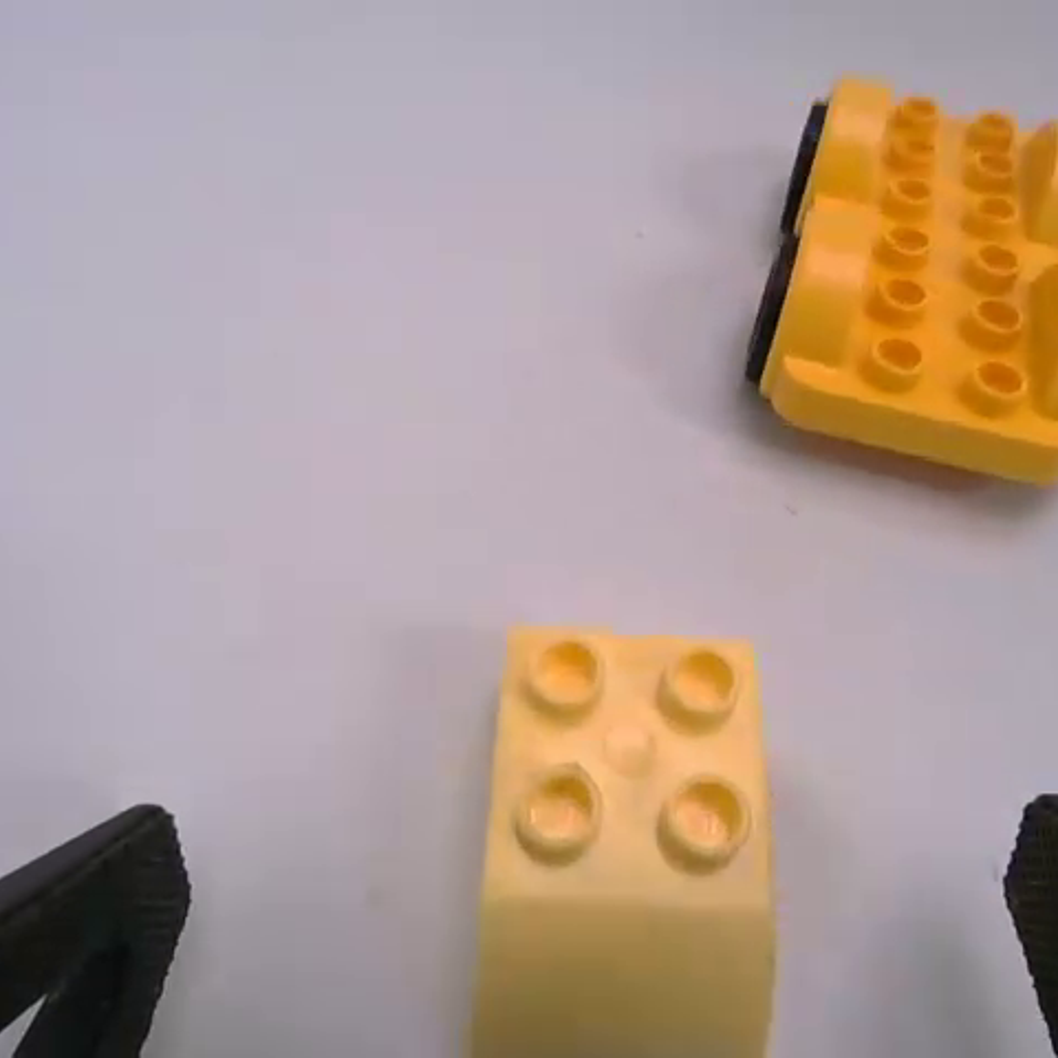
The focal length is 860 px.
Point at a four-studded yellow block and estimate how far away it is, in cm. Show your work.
Pixel: (629, 854)
Endpoints: (488, 841), (770, 857)
Size in the image = sqrt((770 - 488)**2 + (857 - 841)**2) = 282 px
Physical size ~ 3.0 cm
Distance from the camera = focal length * physical size / size in the image = 860 * 3.0 / 282 = 9.1 cm
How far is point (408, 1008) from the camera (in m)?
0.101
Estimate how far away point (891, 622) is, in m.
0.137
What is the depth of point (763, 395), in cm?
16.3
